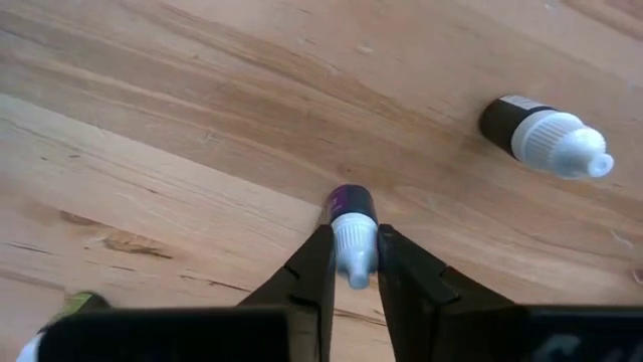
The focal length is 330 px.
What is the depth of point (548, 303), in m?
0.157
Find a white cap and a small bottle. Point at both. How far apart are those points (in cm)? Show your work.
White cap: pixel (354, 225), depth ≈ 10.5 cm
Small bottle: pixel (541, 134), depth ≈ 9.0 cm
Offset in the image plane ≈ 5.8 cm
Depth offset = 10.5 - 9.0 = 1.5 cm
Total distance = √(offset in the image plane² + depth offset²) = √(5.8² + 1.5²) = 6.0 cm
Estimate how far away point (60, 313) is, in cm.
16.9
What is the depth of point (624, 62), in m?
0.113
